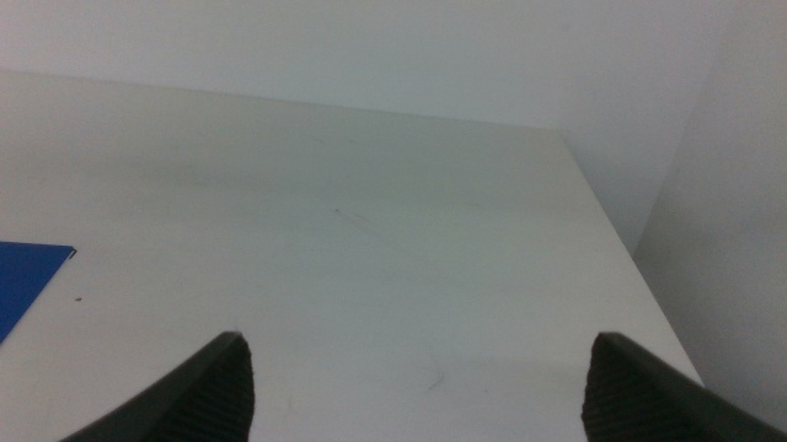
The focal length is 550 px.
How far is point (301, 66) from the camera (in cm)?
61.0
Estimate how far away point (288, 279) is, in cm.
36.2
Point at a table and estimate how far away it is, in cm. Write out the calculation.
Location: (370, 247)
Endpoints: (73, 257), (630, 257)
Span in the image = 630 - 73 = 557 px
Actual span ~ 39.7 cm
Distance from the camera = focal length * actual span / span in the image = 550 * 39.7 / 557 = 39.2 cm
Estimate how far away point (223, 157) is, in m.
0.499
